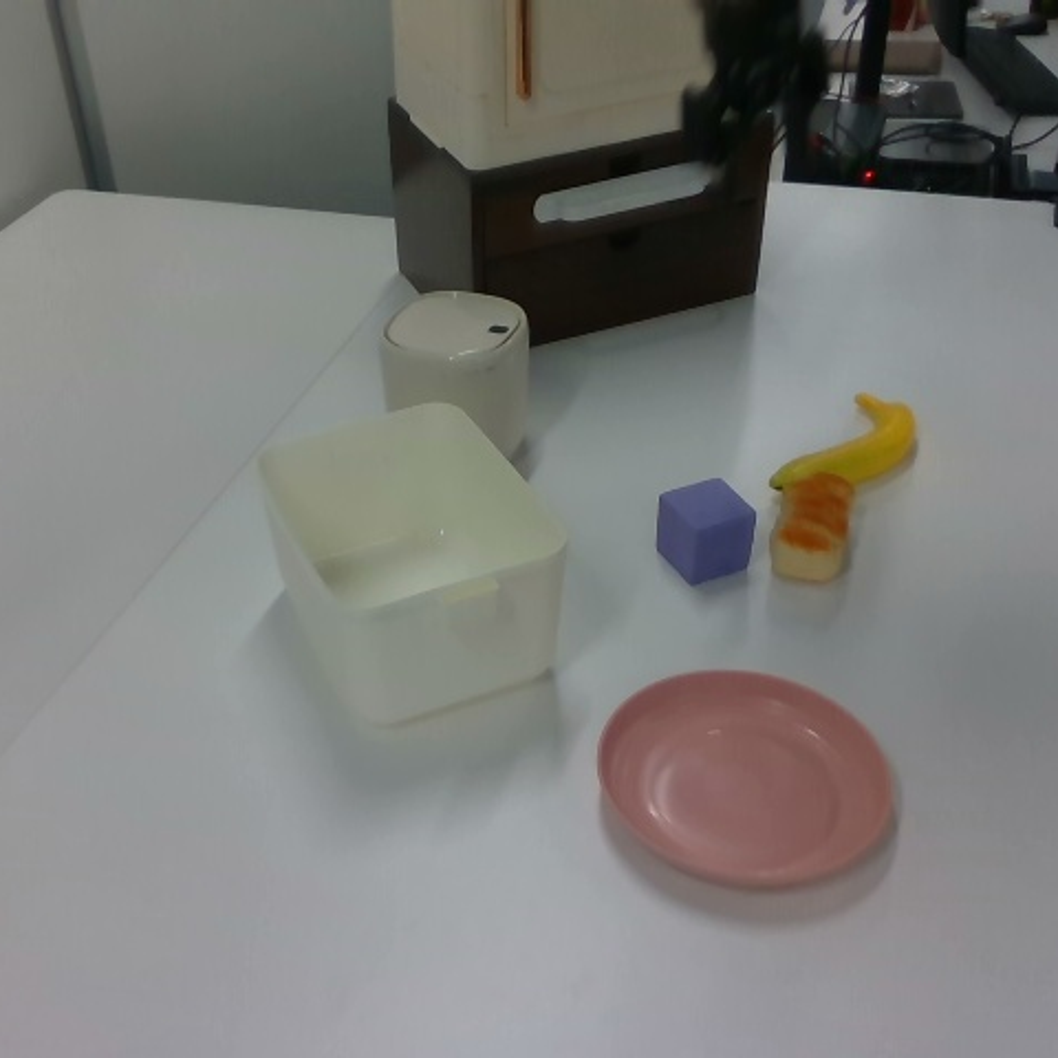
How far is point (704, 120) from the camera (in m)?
1.031
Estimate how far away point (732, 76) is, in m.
1.030
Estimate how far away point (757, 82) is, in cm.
104.0
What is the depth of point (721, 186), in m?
1.080
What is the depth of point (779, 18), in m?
0.997
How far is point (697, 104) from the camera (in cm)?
103.0
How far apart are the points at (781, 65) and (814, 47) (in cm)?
4.3
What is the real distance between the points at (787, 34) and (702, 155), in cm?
10.5
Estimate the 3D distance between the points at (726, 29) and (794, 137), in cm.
14.7
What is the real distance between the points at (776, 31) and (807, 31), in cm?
8.4
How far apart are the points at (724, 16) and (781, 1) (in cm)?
4.2
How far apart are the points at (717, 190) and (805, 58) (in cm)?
13.1
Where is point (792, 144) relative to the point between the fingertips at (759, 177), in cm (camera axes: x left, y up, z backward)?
-3.1, 3.1, -1.2
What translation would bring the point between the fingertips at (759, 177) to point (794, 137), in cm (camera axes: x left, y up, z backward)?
-3.1, 3.5, -0.6
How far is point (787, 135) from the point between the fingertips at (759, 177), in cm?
4.7
